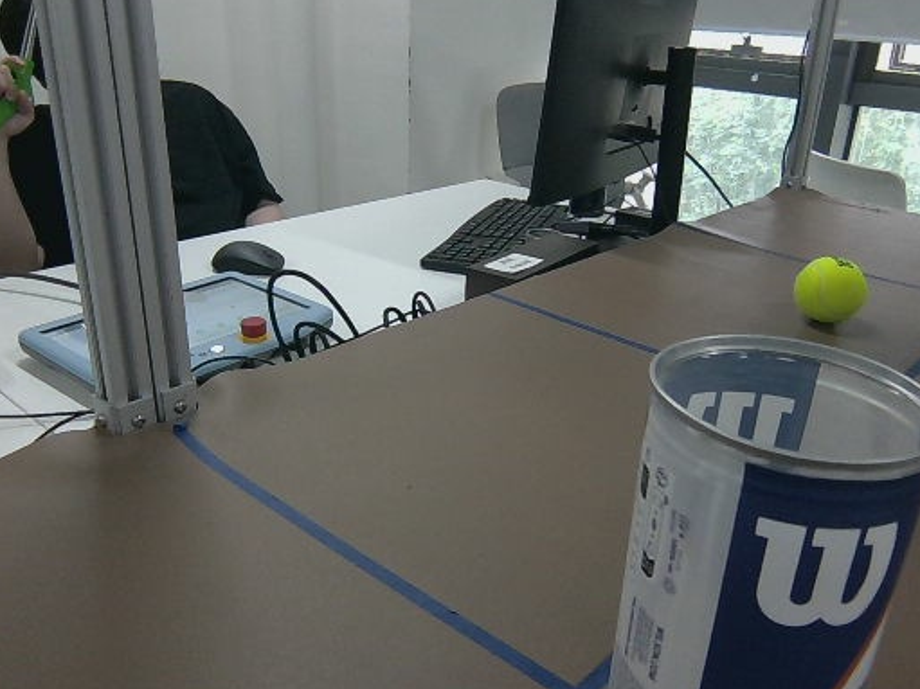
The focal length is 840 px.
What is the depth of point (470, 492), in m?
0.555
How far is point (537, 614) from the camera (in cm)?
45.0
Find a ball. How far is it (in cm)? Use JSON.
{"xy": [830, 290], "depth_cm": 83.3}
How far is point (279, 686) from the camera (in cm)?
39.8
